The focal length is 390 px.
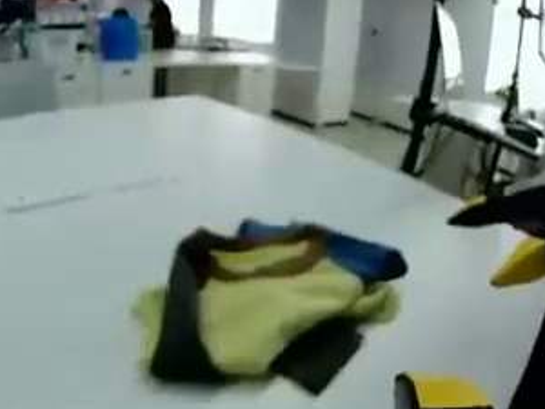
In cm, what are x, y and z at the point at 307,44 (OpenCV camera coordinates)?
(46.5, -178.1, 408.2)

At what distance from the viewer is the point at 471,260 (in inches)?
19.95

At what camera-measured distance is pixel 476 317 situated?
1.287 feet

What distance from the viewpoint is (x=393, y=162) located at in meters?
3.45

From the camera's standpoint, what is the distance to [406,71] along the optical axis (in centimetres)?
432.0

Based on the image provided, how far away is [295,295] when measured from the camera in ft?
1.08

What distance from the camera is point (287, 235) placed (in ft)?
1.32

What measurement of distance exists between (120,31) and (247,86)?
116.6 centimetres

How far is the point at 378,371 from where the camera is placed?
0.31 meters

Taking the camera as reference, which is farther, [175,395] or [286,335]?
[286,335]

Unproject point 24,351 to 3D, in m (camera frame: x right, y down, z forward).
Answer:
(-0.201, 0.125, 0.254)

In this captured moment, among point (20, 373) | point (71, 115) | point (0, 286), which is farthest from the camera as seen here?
point (71, 115)

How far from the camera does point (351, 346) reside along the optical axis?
331mm

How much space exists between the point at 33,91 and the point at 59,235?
32.78 inches

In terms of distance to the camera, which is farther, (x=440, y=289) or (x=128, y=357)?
(x=440, y=289)

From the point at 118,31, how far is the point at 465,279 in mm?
2633

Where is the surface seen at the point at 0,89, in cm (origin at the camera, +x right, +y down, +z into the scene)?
(-80.0, -36.5, 91.6)

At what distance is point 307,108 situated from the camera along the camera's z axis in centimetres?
421.7

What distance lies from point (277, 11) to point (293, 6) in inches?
23.33

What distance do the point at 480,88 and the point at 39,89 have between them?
4236 millimetres

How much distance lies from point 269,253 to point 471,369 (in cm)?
24.0

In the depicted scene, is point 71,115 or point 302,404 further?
point 71,115

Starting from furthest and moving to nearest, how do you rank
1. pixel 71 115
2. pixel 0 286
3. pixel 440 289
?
pixel 71 115
pixel 440 289
pixel 0 286
